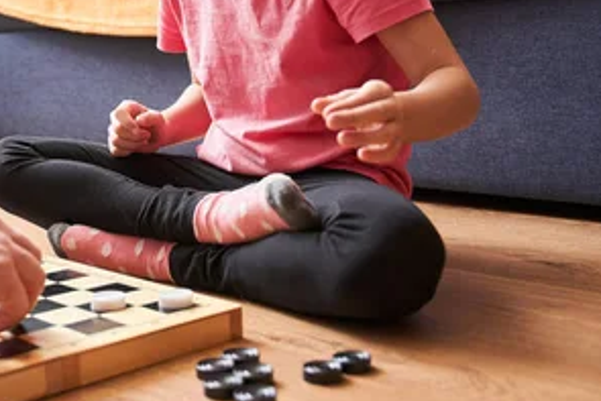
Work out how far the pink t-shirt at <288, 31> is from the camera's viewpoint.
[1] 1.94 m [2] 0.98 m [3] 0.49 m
1
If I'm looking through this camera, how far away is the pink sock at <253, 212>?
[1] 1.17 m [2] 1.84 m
2
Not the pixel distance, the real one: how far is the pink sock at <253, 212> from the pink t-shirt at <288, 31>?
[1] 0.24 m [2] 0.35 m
1
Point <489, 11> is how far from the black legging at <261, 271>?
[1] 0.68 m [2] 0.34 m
1
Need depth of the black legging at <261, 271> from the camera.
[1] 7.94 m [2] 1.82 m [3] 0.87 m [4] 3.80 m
2
